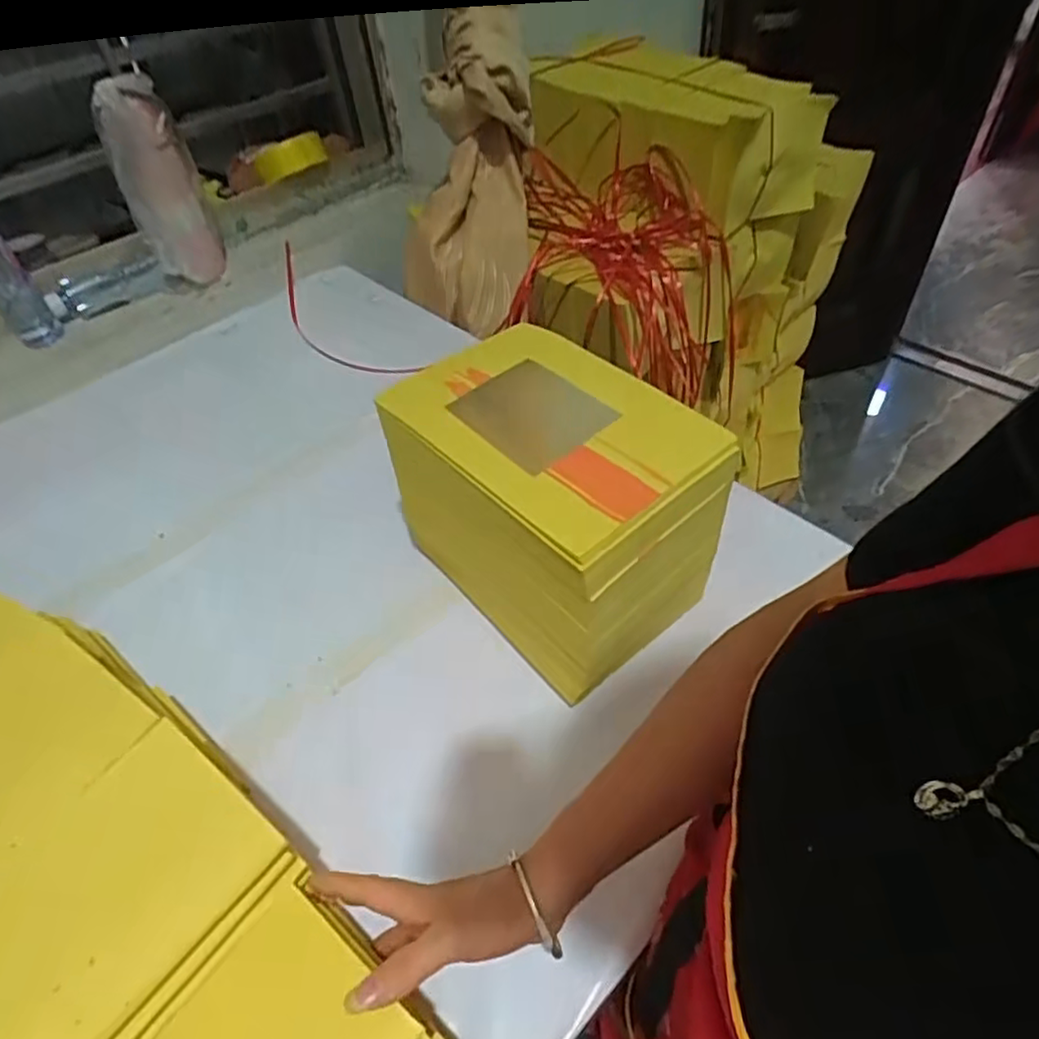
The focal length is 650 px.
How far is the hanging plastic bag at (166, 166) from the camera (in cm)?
89.8
